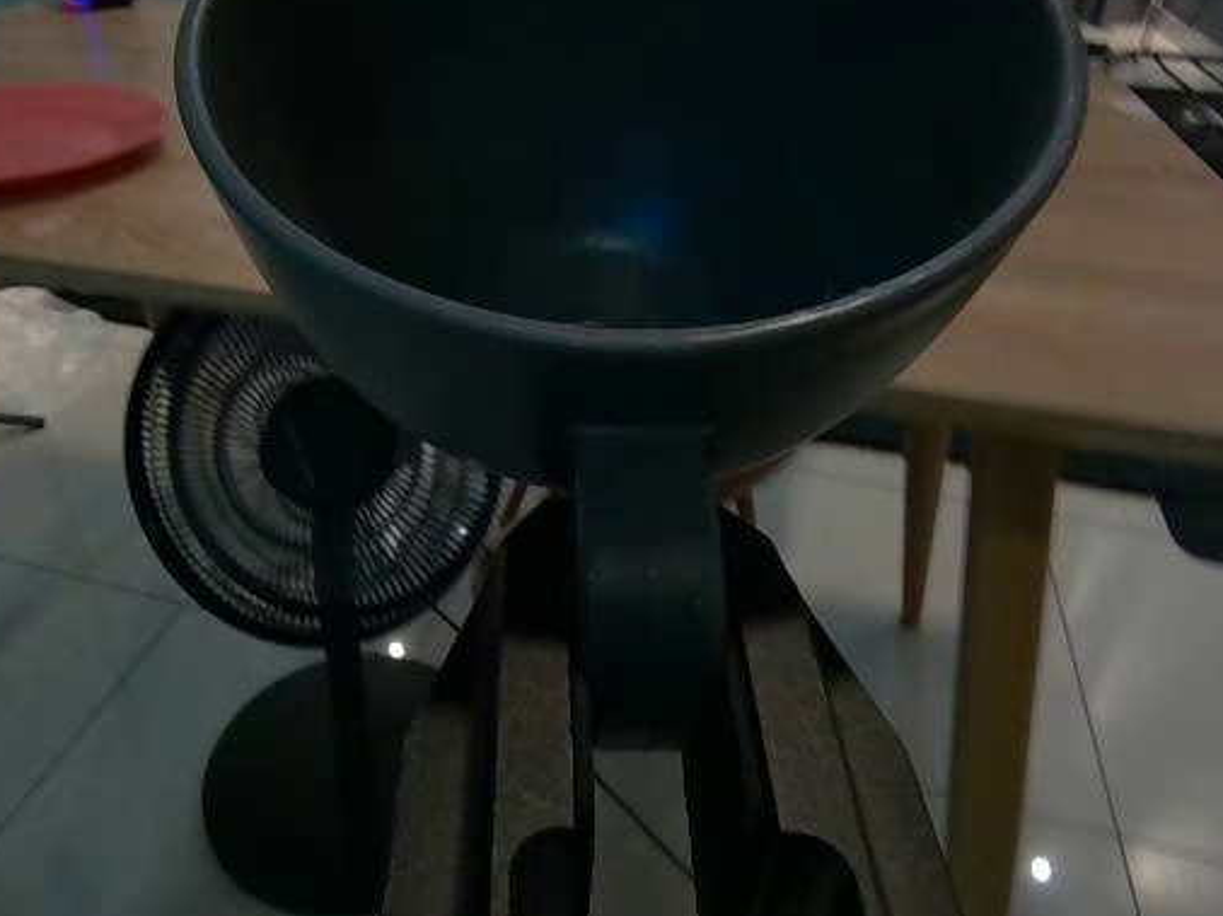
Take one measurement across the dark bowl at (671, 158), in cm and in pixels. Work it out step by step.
Physical span ≈ 7.8 cm
Edge pixels: (196, 158), (1071, 158)
Span in the image = 1071 − 196 = 875 px
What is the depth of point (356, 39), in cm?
12.9
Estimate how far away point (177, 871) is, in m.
0.924
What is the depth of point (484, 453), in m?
0.097
